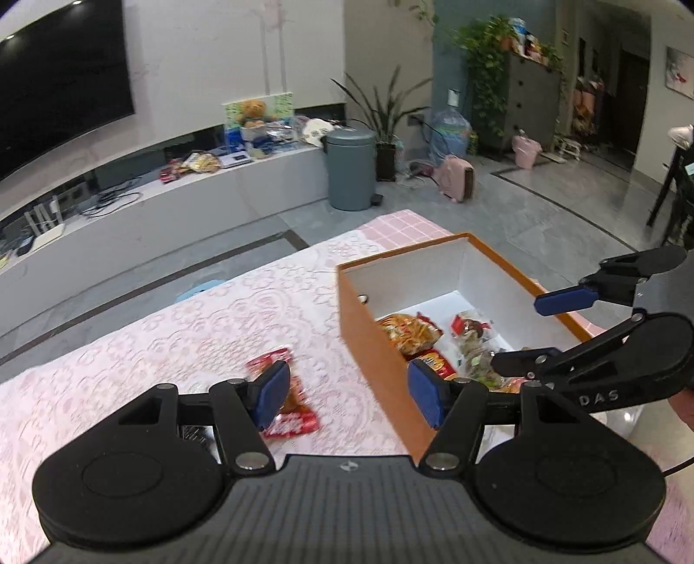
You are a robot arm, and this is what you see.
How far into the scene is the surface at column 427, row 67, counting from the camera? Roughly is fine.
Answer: I'd say 178 cm.
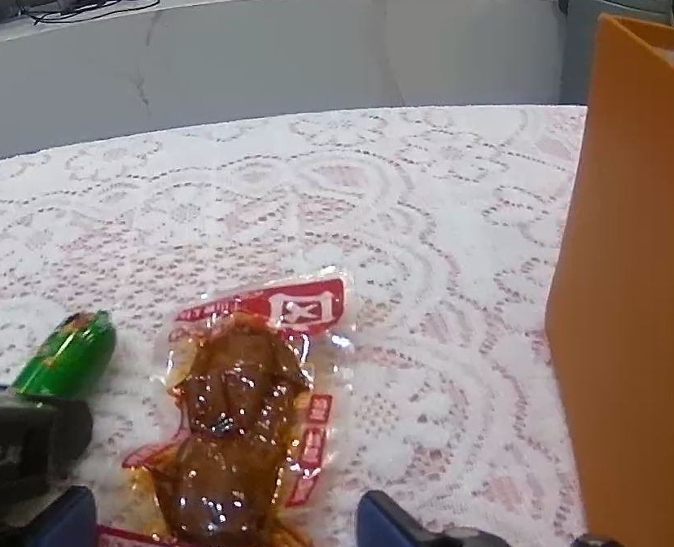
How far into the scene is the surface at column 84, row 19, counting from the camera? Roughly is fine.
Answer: I'd say 119 cm.
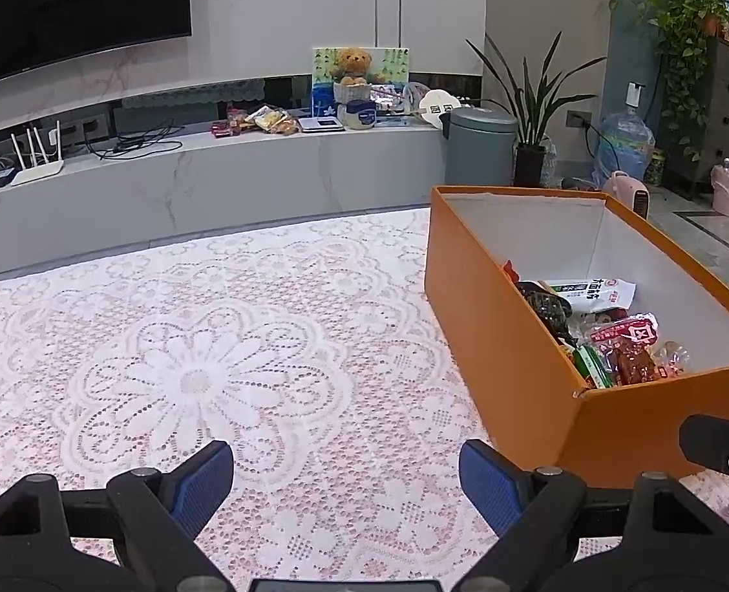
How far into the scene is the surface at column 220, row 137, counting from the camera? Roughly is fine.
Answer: I'd say 155 cm.
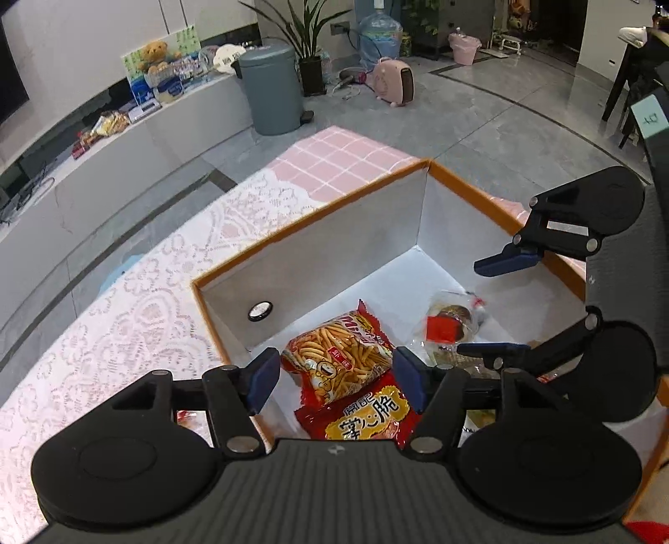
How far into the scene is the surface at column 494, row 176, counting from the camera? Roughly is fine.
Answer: I'd say 100 cm.
